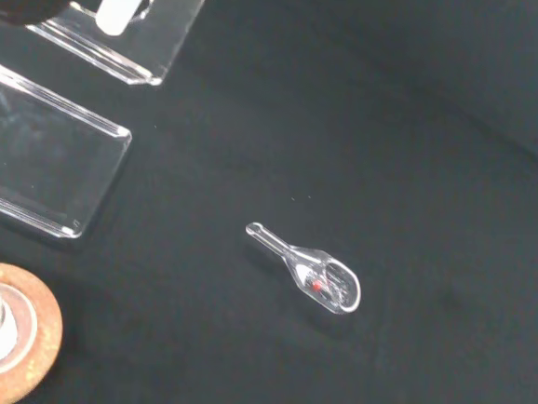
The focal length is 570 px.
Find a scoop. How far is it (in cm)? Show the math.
Position in the image: (315, 276)
Edge pixels: (248, 224), (360, 304)
Apparent size = sqrt((360 - 248)^2 + (304 - 224)^2) = 138 px
Physical size: about 11.1 cm
Distance from the camera = focal length * physical size / apparent size = 570 * 11.1 / 138 = 45.8 cm
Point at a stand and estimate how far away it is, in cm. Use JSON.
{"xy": [66, 157], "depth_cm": 41.1}
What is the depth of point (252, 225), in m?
0.46
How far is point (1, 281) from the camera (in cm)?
33.2
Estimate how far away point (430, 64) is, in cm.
66.5
